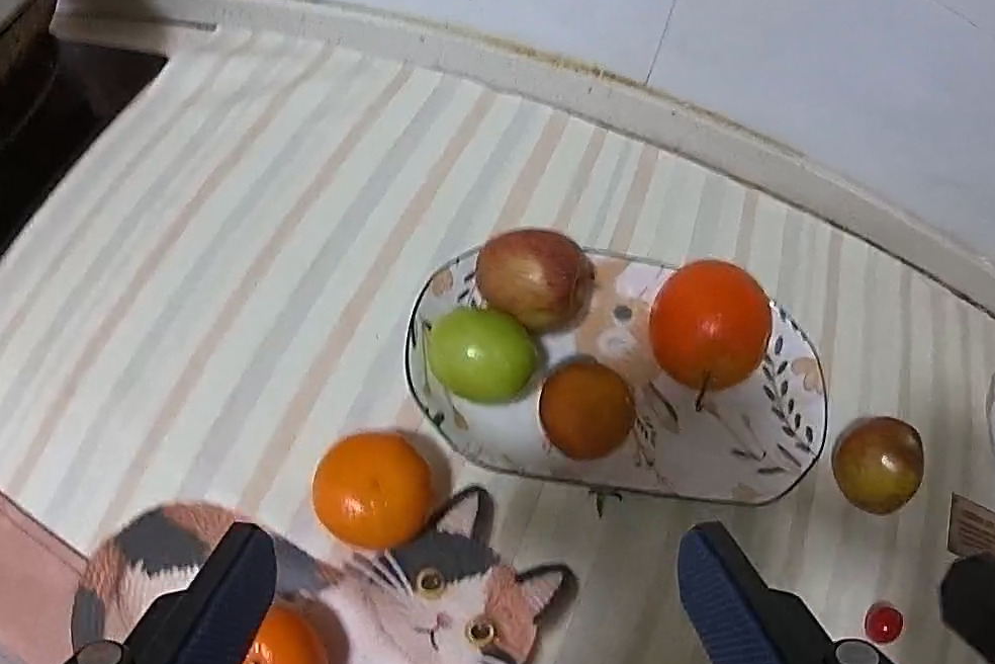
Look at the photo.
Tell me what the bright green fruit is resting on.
The bright green fruit is resting on the patterned plate.
What is the depth value of the big orange @ (713,324)?
328 mm
Quick one: depth of the red apple @ (536,278)?
339 mm
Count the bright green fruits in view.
There is one bright green fruit.
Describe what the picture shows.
A robot gripper's view of a striped cloth with a cat design, where several round fruits lie on and around a patterned plate.
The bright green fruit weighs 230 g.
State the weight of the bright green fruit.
The bright green fruit weighs 230 g.
Measure the cat-shaped mat @ (440,626) to the small red tomato @ (885,623), straight line.
287 mm
